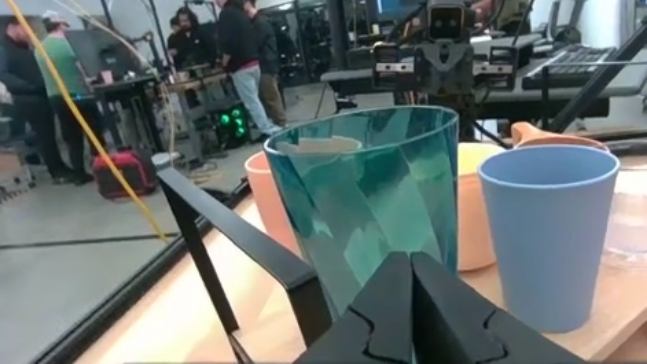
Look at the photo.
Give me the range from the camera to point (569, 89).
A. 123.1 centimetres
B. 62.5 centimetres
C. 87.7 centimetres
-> C. 87.7 centimetres
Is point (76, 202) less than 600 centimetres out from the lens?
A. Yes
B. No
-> A. Yes
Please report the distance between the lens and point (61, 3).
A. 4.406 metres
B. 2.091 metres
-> A. 4.406 metres
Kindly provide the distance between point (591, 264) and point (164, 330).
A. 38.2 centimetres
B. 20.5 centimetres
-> A. 38.2 centimetres
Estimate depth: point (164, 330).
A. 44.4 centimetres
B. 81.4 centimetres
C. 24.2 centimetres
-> A. 44.4 centimetres
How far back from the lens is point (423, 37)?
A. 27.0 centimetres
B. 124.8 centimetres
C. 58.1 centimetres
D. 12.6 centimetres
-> C. 58.1 centimetres
